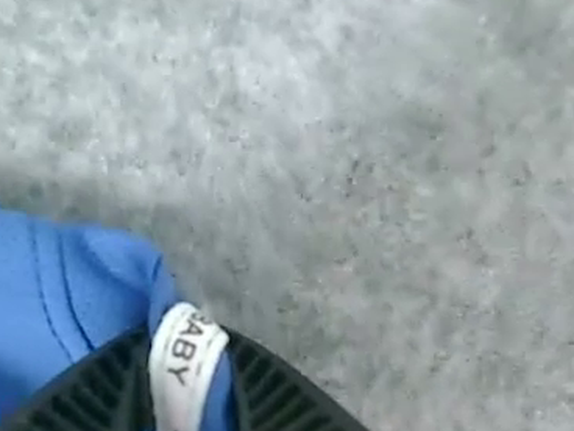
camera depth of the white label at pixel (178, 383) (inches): 4.4
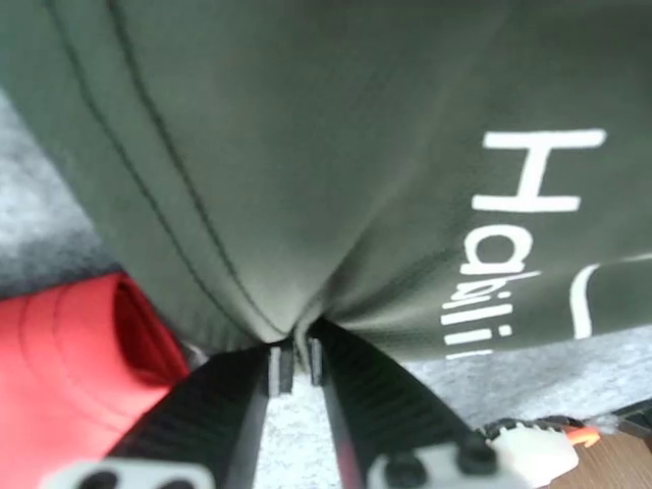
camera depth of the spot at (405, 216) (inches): 4.5
